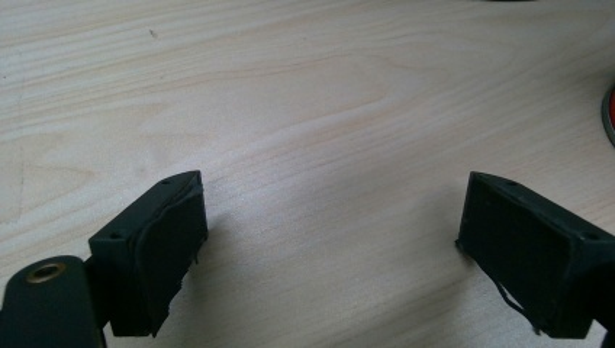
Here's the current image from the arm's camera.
(1) For the surface at (514, 315) and the surface at (163, 68), whose distance to the camera is larger?
[1] the surface at (514, 315)
[2] the surface at (163, 68)
Solution: [2] the surface at (163, 68)
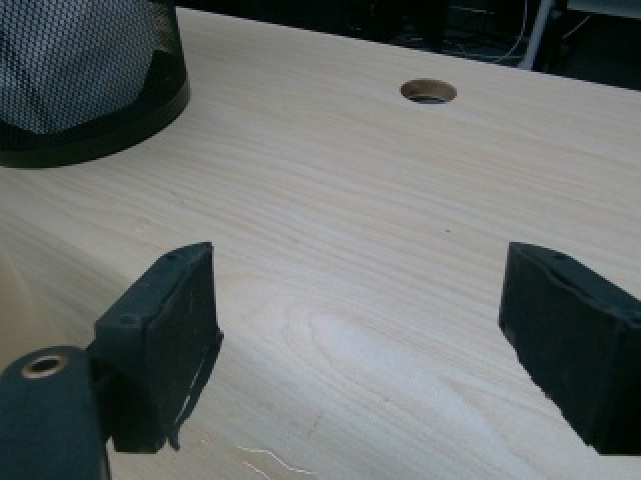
(2) For the surface at (147, 385) and the surface at (489, 59), whose distance to the camera is larger?
[1] the surface at (489, 59)
[2] the surface at (147, 385)
Solution: [1] the surface at (489, 59)
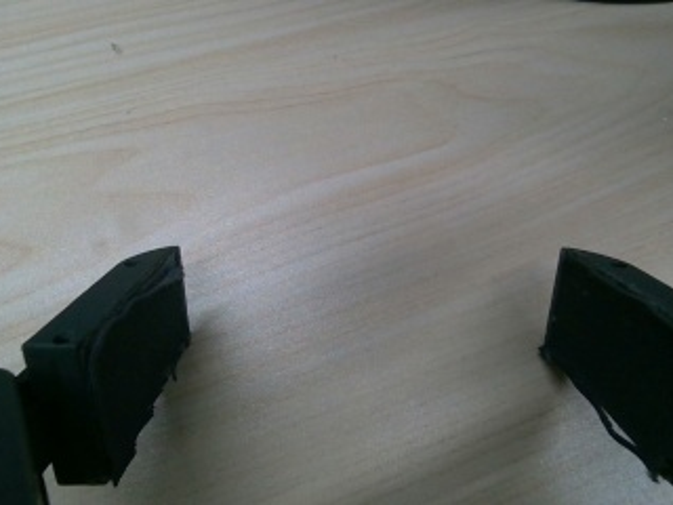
(3) For the surface at (585, 257) and the surface at (579, 127), whose distance to the camera is larger?
[1] the surface at (585, 257)
[2] the surface at (579, 127)
Solution: [2] the surface at (579, 127)
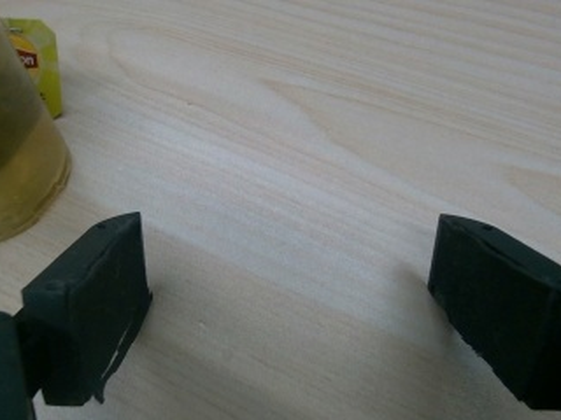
(4) For the surface at (102, 107) and the surface at (251, 42), whose distance to the camera is larger?
[1] the surface at (102, 107)
[2] the surface at (251, 42)
Solution: [2] the surface at (251, 42)
